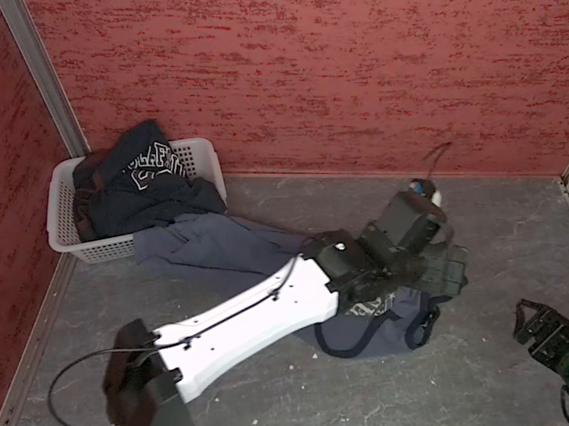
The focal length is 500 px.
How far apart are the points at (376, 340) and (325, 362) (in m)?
0.11
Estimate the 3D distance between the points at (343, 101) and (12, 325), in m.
0.80
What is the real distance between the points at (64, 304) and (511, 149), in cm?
106.2
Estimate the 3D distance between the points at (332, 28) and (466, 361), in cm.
68.0
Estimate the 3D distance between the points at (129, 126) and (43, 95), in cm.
18.0
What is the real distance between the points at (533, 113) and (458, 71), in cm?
22.4
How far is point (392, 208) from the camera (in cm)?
56.4
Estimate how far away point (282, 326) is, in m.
0.52
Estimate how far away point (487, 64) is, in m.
1.03
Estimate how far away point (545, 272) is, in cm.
106.7
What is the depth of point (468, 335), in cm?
98.2
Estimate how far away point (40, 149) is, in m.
1.05
